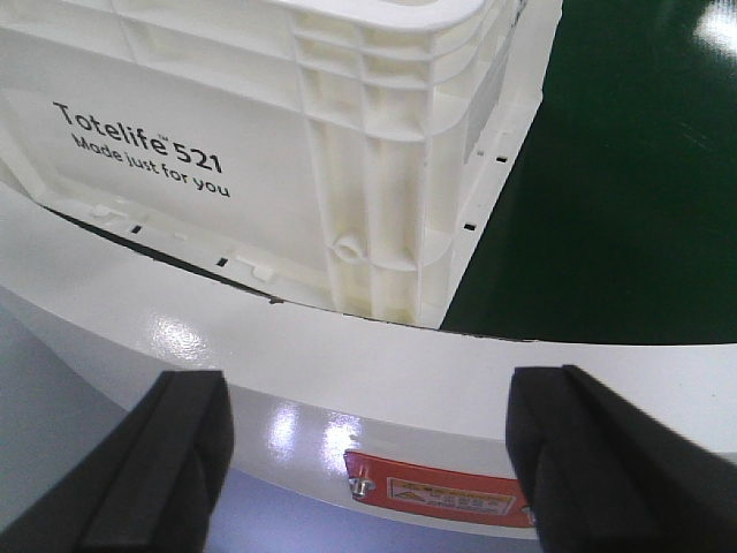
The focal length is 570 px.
<question>the depth at the red label at (449,497)?
A) 39.3 cm
B) 19.2 cm</question>
<answer>A)</answer>
<question>Quick one: depth of point (120,363)?
A) 36.8 cm
B) 10.7 cm
C) 24.4 cm
D) 16.1 cm</question>
<answer>A)</answer>
<question>Does the camera see point (607,375) at a greater distance than point (10,163)?
A) Yes
B) No</question>
<answer>B)</answer>
